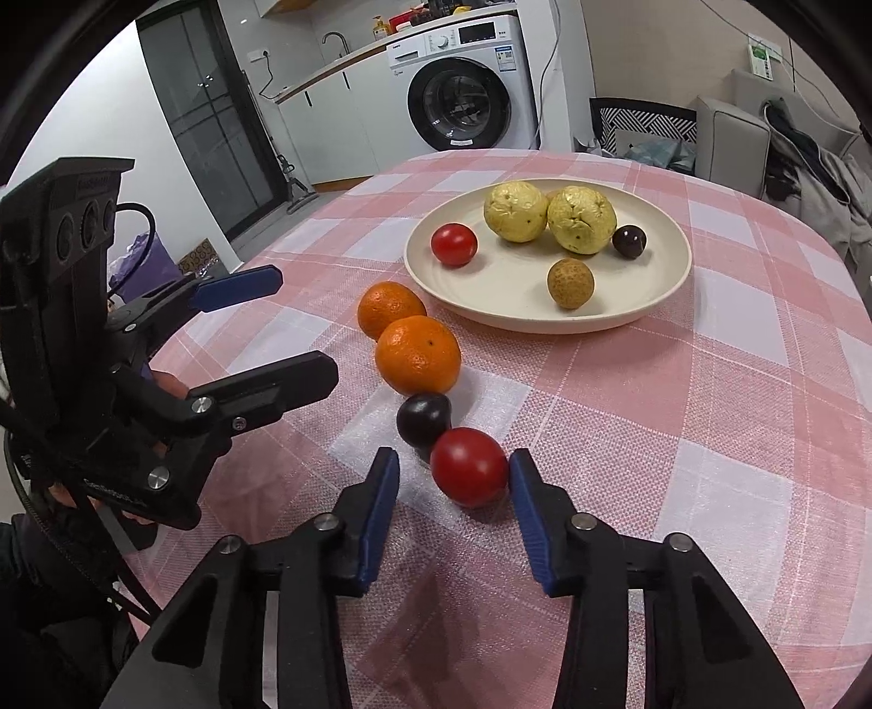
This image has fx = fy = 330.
the red cherry tomato at (x=467, y=463) span across (cm):
3
dist the cloth at (x=719, y=417) to the red cherry tomato at (x=467, y=463) (cm):
12
far object the plate at (x=501, y=289) vs the red cherry tomato at (x=467, y=463):
plate
